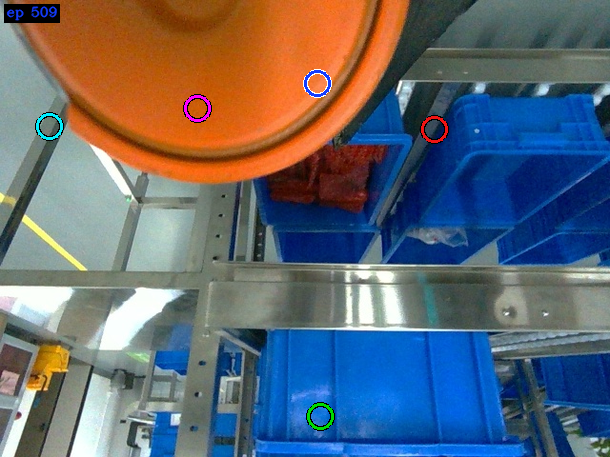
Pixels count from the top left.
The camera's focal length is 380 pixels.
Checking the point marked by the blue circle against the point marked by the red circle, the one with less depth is the point marked by the blue circle.
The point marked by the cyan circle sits 105.4 centimeters from the camera.
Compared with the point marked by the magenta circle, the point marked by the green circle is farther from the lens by 39.1 centimeters.
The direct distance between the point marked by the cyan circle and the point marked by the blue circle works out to 119.2 centimeters.
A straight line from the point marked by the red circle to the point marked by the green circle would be 76.4 centimeters long.
